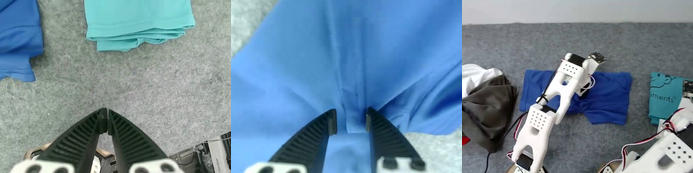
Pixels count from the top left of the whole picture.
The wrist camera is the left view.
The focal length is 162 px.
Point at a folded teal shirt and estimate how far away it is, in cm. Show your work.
Position in the image: (139, 21)
Edge pixels: (87, 25), (194, 25)
Size in the image = 194 - 87 = 107 px
Real size ≈ 14.7 cm
Depth = focal length * real size / size in the image = 162 * 14.7 / 107 = 22.3 cm
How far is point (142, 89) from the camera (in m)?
0.259
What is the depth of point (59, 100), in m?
0.240
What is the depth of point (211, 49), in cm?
27.0
